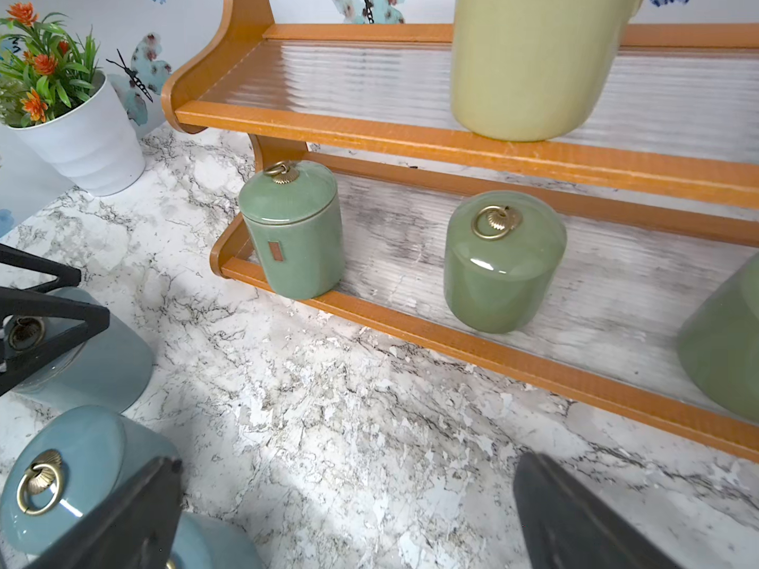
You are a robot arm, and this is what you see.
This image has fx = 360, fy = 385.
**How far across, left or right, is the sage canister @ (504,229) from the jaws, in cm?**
10.2 centimetres right

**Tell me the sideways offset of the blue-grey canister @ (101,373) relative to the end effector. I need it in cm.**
18.1 centimetres left

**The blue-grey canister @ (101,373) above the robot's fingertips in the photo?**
yes

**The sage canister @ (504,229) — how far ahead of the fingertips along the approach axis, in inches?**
approximately 5.9 inches

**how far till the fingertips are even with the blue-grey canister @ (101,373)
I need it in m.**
approximately 0.145 metres

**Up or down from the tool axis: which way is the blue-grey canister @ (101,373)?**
down

